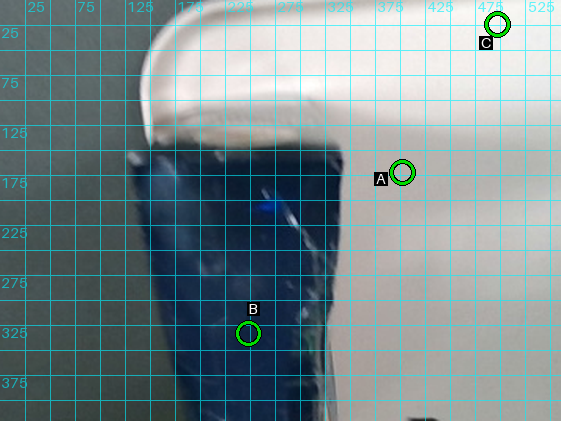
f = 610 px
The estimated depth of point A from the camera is 182 mm.
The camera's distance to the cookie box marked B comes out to 142 mm.
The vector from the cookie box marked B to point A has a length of 72 mm.
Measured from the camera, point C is 171 mm away.
